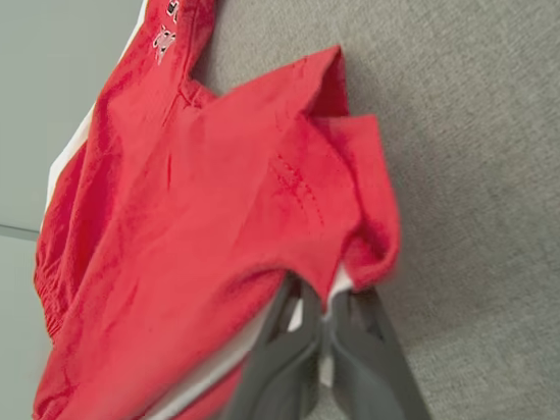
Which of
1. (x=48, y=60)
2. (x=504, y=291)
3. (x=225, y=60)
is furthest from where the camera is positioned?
(x=48, y=60)

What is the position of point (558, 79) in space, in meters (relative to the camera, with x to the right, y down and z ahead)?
(0.066, -0.031, 0.117)

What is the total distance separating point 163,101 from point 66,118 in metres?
0.826

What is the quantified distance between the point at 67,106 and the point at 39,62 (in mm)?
110

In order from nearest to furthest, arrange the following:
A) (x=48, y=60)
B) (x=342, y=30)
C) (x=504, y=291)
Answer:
(x=504, y=291) → (x=342, y=30) → (x=48, y=60)

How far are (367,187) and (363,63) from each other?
0.199 ft

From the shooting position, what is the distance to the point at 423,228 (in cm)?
14.6

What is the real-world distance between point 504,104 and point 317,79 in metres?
0.055

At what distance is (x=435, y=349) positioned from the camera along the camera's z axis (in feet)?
0.474

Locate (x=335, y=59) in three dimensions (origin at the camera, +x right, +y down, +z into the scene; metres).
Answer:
(0.018, -0.047, 0.158)

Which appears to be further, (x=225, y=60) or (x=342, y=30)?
(x=225, y=60)

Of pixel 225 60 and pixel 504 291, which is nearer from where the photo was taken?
pixel 504 291

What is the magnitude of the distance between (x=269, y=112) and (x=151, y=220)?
11.2cm

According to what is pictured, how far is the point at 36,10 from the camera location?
80.5cm

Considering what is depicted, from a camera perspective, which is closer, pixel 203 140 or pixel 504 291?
pixel 504 291

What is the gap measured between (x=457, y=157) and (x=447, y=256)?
0.028 metres

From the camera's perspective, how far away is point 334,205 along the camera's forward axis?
125mm

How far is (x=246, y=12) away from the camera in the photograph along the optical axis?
0.780 feet

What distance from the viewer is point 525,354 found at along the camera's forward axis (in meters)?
0.125

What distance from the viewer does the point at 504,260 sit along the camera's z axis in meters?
0.127

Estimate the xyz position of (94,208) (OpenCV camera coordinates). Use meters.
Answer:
(-0.120, -0.001, 0.333)

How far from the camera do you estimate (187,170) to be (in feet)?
0.726

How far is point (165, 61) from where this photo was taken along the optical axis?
0.284 meters
